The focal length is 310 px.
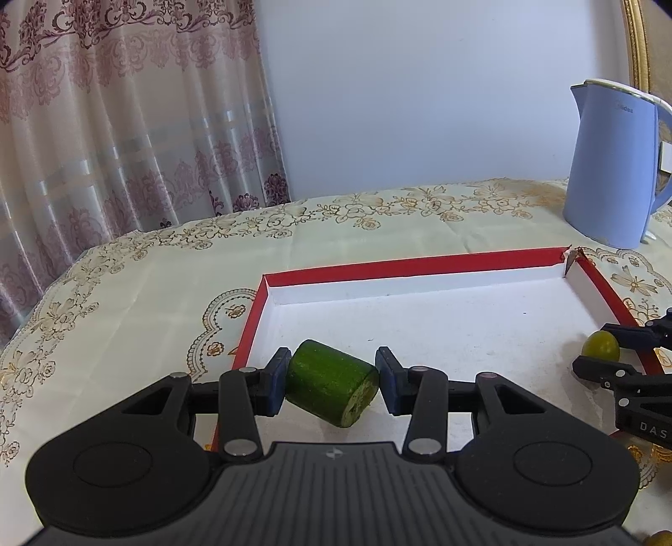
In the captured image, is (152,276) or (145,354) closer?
(145,354)

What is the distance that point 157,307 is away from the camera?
32.5 centimetres

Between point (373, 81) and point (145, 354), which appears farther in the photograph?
point (373, 81)

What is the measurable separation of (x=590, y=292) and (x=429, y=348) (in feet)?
0.584

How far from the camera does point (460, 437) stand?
16.4 centimetres

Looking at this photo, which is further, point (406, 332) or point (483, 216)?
point (483, 216)

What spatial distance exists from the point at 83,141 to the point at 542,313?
90.6 cm

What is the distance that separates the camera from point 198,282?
354mm

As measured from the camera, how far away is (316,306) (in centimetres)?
28.9

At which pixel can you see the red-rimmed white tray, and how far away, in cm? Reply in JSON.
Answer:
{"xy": [403, 269], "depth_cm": 27.8}

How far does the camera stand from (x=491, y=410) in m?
0.071

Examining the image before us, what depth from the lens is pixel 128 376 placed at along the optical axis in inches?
9.50

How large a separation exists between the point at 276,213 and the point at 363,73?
733mm

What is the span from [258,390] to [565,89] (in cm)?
111.0

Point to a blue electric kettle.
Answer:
(613, 168)

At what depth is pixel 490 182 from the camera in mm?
524

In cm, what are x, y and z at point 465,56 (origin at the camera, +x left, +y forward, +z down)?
(-40.8, 72.5, -68.8)

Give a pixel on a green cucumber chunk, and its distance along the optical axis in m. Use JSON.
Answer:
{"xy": [330, 389], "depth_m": 0.122}

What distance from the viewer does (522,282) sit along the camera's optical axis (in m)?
0.273

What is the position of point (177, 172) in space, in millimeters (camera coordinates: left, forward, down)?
(446, 782, -303)
